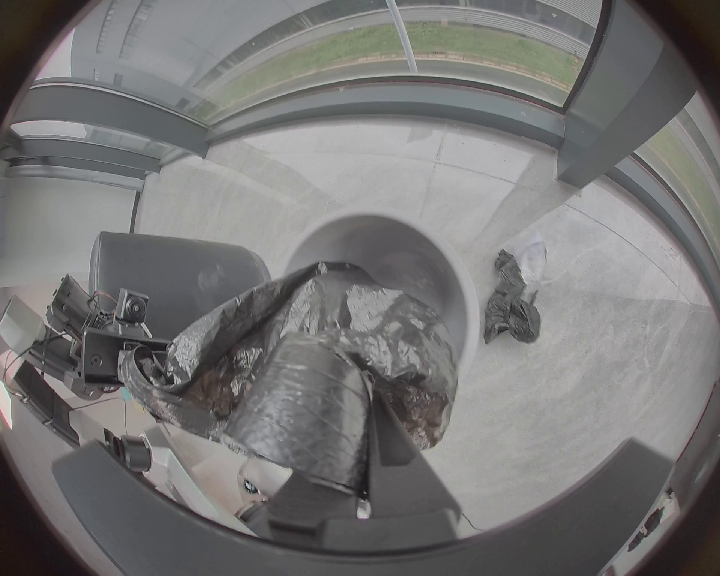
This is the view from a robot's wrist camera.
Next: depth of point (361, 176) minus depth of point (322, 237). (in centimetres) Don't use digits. Twenty-one centimetres.
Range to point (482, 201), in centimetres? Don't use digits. Thirty-three centimetres.
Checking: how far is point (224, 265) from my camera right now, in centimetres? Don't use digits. Forty-one centimetres.
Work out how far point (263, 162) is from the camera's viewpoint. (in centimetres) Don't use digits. Fifty-six centimetres.
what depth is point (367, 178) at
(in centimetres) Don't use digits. Forty-three centimetres.
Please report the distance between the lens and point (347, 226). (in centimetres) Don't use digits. Twenty-one centimetres.
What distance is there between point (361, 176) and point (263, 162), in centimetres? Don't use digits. Forty centimetres.
